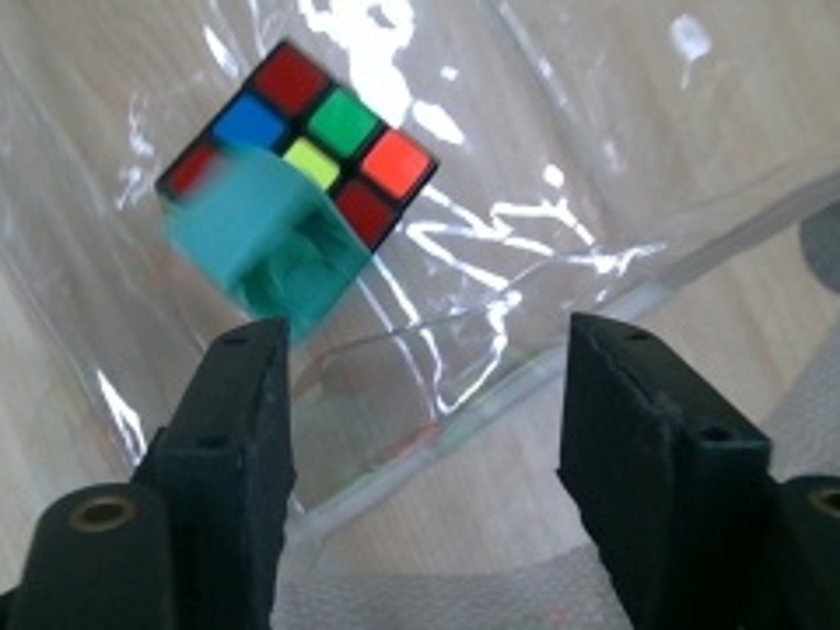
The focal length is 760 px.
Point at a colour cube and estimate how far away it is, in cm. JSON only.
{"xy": [292, 117], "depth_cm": 20.3}
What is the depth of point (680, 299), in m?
0.29
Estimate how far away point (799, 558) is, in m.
0.06
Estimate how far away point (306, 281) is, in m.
0.20
